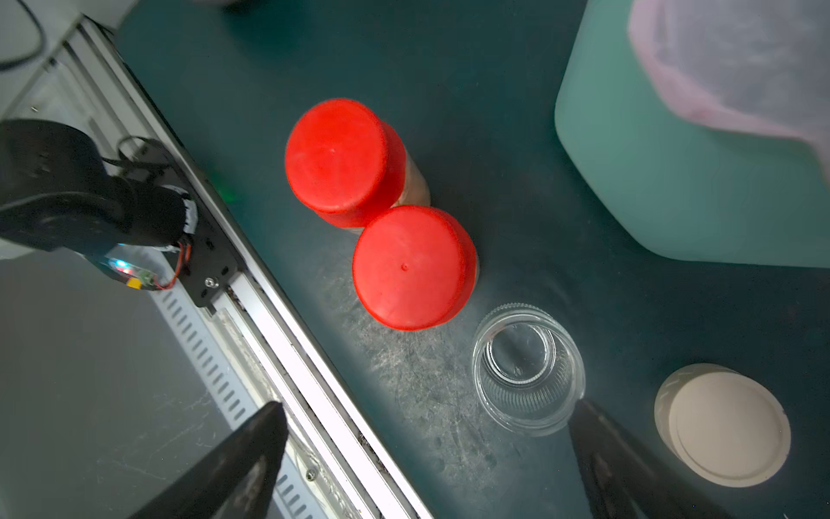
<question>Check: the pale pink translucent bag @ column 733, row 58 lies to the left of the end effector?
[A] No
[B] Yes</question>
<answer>[A] No</answer>
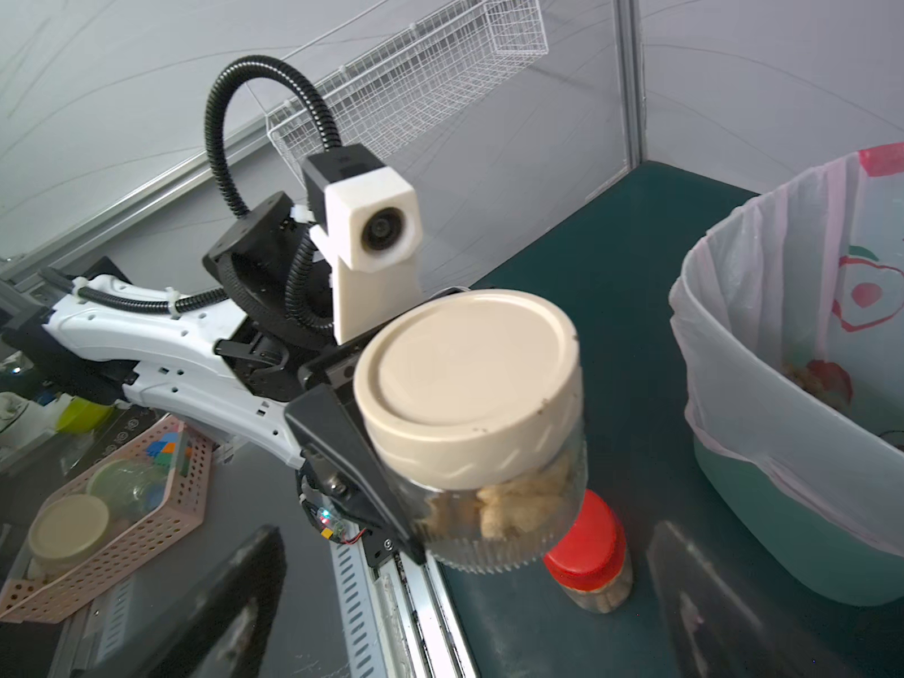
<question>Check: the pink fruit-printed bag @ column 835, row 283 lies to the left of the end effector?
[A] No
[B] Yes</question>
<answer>[A] No</answer>
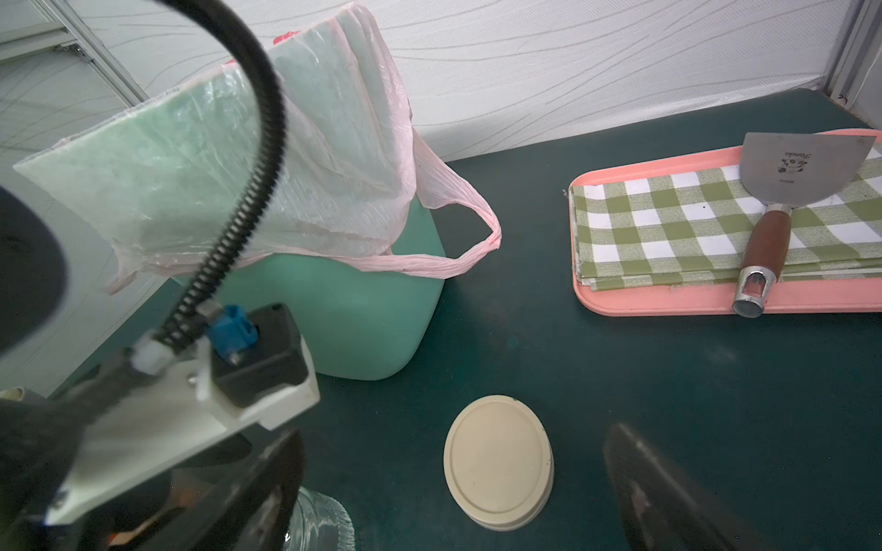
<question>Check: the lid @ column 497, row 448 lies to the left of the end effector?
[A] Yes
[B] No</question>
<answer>[B] No</answer>
